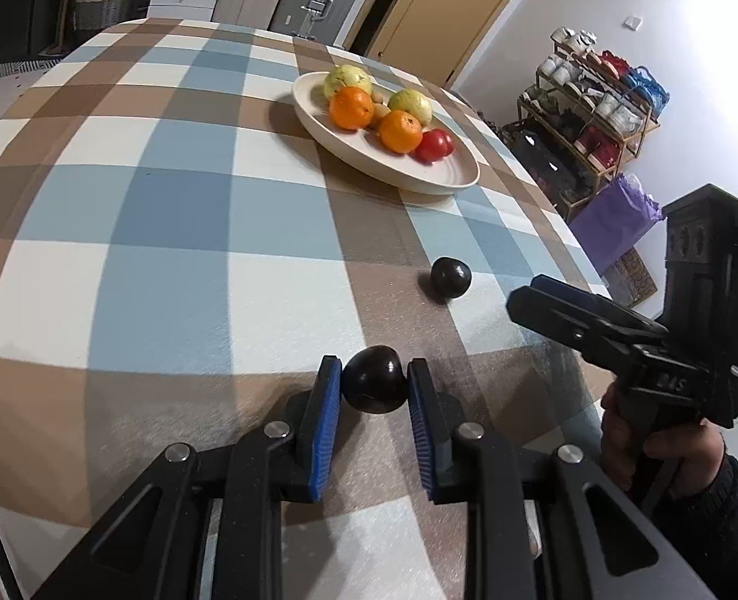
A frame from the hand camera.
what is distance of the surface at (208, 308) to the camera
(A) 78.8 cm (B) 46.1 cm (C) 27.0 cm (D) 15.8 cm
D

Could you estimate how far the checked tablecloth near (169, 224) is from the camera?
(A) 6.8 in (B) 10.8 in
A

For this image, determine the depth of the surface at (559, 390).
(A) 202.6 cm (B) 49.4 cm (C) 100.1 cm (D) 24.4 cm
D

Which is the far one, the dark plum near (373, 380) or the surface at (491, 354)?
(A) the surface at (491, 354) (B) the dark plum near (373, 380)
A

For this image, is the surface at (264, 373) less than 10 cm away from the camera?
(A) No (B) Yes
A

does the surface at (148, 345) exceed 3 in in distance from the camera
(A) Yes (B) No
A

